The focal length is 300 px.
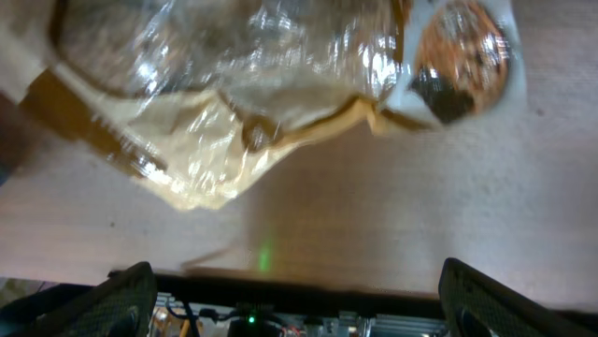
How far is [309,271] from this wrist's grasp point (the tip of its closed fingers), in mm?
242

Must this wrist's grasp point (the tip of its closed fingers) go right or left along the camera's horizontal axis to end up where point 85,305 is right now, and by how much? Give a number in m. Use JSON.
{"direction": "left", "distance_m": 0.046}

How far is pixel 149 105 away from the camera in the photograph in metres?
0.140

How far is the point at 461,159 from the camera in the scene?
0.605 feet

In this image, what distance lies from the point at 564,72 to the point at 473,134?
0.047 metres

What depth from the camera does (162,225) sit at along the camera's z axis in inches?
11.35

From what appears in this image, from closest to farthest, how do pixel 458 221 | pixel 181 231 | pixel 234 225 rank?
1. pixel 458 221
2. pixel 234 225
3. pixel 181 231

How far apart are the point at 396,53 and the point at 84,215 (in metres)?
0.318

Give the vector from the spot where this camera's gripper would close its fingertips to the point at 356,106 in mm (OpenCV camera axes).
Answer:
(25, -61, 35)

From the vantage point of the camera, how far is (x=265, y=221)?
0.263 meters

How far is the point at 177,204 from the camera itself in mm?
214

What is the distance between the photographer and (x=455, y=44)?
0.105 meters

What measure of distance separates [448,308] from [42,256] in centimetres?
48.5

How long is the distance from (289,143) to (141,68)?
73 mm

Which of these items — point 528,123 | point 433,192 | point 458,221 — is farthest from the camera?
point 458,221

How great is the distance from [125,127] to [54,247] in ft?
1.055

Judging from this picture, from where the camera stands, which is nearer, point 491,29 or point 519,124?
point 491,29

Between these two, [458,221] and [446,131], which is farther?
[458,221]

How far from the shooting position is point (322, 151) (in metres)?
0.193

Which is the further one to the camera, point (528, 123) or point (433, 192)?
point (433, 192)

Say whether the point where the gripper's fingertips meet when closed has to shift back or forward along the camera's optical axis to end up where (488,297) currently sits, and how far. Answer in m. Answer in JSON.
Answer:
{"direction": "back", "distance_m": 0.023}

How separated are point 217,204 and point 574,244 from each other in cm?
27.4

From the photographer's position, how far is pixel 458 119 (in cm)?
12.3

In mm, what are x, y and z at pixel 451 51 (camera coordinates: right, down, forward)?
(54, -42, 106)

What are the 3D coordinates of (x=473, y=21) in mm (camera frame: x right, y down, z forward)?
(57, -48, 98)

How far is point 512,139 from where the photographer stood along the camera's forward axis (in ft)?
0.554

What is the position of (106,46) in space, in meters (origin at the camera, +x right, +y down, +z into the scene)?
(-0.079, -0.050, 0.123)
